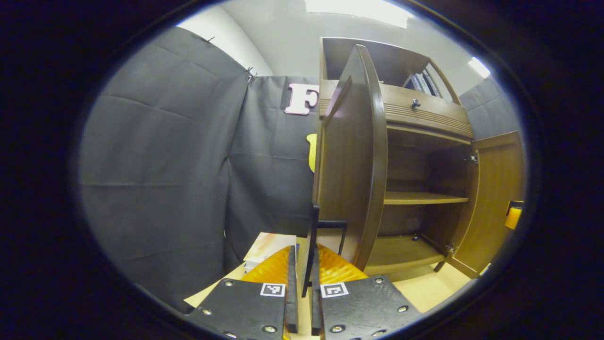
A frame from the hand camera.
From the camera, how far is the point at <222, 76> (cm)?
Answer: 82.0
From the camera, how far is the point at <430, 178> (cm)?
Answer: 63.4
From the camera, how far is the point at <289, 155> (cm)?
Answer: 103.3
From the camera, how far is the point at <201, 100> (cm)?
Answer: 69.8
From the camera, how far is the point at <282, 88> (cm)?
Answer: 112.1
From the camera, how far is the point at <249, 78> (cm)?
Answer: 111.9
